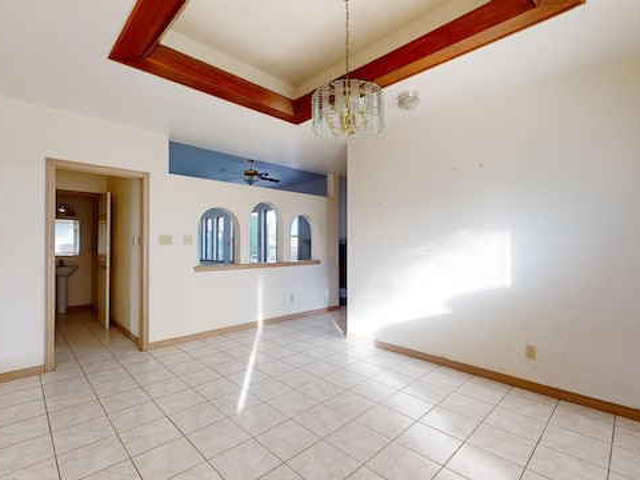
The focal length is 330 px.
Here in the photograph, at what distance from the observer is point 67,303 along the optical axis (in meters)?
5.34

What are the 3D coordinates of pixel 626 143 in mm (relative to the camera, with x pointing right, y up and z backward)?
(2137, 678, -2429)

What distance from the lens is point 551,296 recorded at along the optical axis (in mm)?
2697

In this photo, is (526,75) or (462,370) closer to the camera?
(526,75)

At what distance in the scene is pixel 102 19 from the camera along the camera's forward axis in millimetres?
1805

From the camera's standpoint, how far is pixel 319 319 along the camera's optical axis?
519cm

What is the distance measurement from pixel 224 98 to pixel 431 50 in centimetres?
166

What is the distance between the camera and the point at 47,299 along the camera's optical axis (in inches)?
114

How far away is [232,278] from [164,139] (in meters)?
1.91

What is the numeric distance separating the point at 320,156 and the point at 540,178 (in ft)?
9.03

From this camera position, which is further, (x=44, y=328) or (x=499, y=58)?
(x=44, y=328)

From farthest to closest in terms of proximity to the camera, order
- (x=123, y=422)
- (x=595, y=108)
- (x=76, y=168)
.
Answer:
(x=76, y=168) → (x=595, y=108) → (x=123, y=422)

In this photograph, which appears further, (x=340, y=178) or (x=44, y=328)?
(x=340, y=178)

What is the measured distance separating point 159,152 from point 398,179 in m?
2.69

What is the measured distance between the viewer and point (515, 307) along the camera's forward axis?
287 centimetres

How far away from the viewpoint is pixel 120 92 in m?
2.63

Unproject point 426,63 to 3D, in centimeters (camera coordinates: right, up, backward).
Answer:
(73, 124, -235)

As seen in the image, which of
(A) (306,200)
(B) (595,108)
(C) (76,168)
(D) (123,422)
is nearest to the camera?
(D) (123,422)

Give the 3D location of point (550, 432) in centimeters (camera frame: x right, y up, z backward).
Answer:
(146, -123, -218)

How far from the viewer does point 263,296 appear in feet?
15.6

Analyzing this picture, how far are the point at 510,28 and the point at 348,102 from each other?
3.36ft

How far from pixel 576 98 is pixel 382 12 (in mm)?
1616

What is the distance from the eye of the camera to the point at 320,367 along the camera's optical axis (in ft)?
10.5
